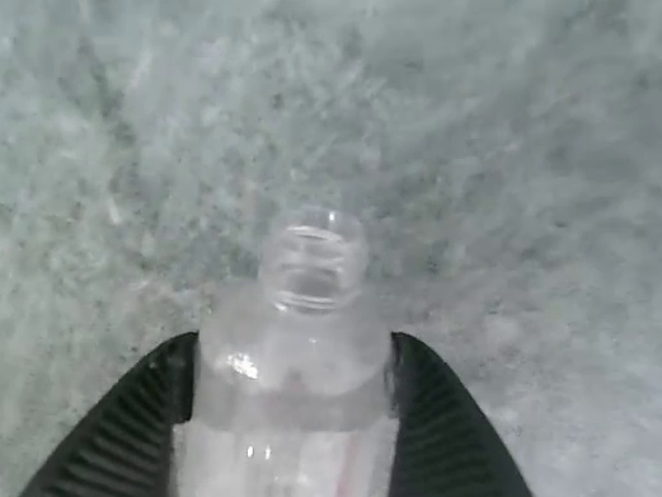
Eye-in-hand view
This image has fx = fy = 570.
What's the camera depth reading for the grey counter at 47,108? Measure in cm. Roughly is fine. About 12 cm.
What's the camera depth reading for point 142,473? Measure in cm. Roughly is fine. About 9 cm.
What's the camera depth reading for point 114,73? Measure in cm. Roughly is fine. About 12 cm.
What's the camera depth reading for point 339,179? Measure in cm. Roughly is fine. About 13 cm.
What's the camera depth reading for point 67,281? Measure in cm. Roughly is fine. About 14 cm.
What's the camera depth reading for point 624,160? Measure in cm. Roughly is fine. About 13 cm.
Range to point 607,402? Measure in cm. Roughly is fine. Roughly 16 cm.
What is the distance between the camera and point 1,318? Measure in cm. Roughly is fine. It's roughly 15 cm from the lens.
